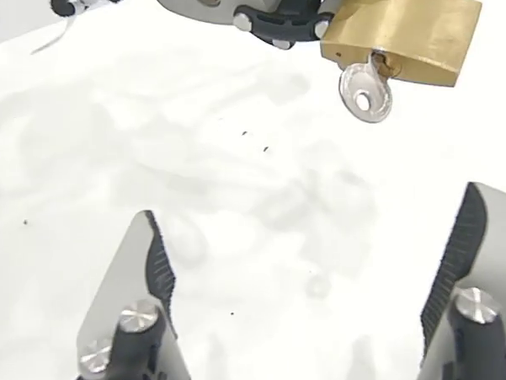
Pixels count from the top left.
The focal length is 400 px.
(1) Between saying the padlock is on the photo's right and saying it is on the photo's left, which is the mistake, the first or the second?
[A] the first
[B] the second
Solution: [B] the second
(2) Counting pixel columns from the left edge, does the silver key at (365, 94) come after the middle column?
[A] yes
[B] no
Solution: [A] yes
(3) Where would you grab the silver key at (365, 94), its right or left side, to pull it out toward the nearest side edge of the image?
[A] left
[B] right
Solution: [B] right
